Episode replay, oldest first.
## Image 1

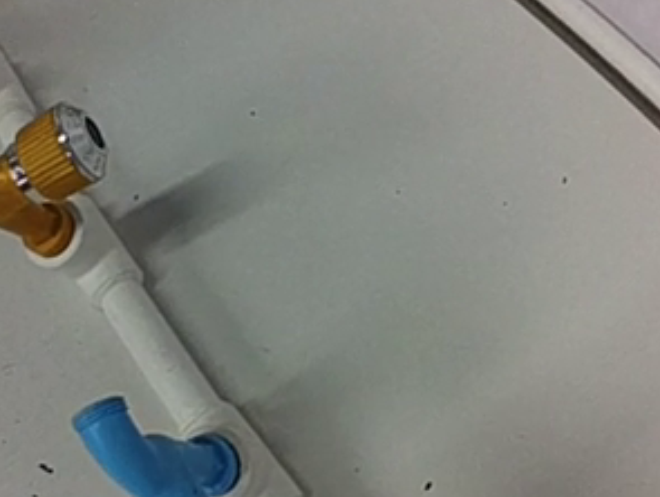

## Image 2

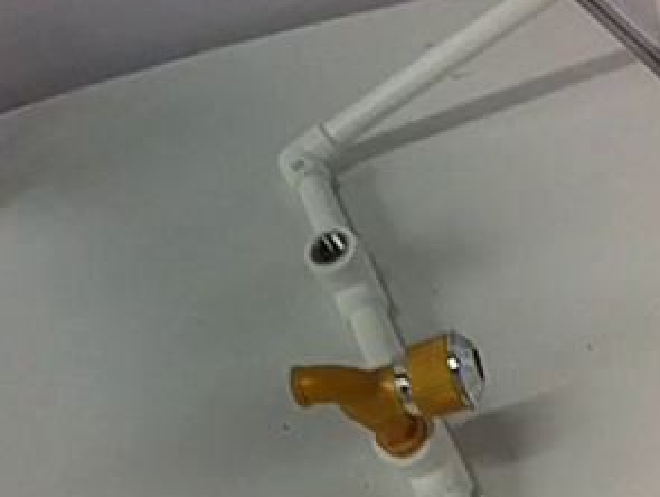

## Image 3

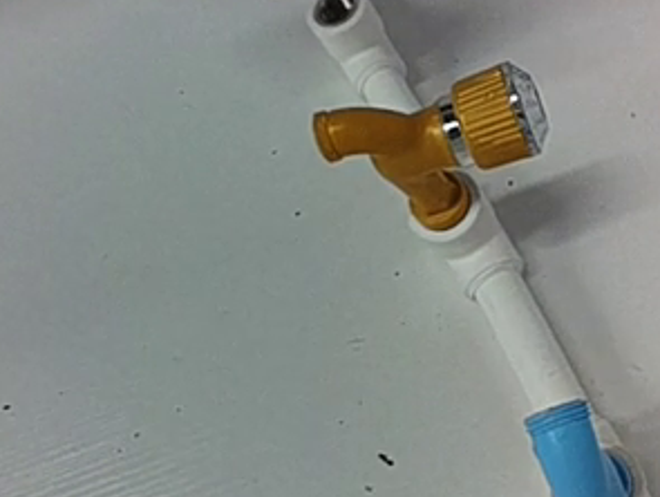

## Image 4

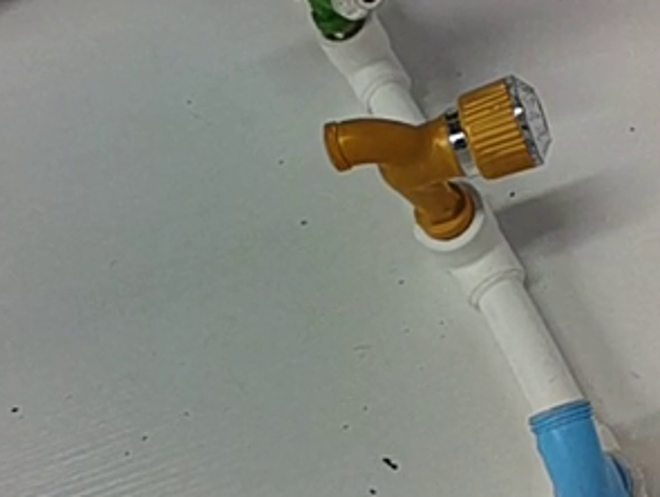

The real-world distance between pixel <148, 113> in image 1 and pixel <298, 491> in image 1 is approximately 0.268 metres.
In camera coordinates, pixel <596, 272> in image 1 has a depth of 0.462 metres.
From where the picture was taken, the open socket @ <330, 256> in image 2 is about 0.519 metres away.
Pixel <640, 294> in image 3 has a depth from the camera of 0.388 metres.
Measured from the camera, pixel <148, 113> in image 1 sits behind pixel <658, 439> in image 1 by 0.086 metres.
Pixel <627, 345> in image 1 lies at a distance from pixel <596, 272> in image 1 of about 0.051 metres.
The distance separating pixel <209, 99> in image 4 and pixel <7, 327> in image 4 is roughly 0.196 metres.
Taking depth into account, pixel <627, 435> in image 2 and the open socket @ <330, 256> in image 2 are 0.231 metres apart.
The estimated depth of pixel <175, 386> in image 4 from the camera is 0.396 metres.
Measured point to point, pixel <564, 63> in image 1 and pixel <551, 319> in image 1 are 0.215 metres apart.
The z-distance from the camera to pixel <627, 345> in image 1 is 0.438 metres.
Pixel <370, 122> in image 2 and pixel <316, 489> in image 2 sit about 0.302 metres from each other.
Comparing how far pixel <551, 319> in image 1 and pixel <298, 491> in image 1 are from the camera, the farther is pixel <551, 319> in image 1.
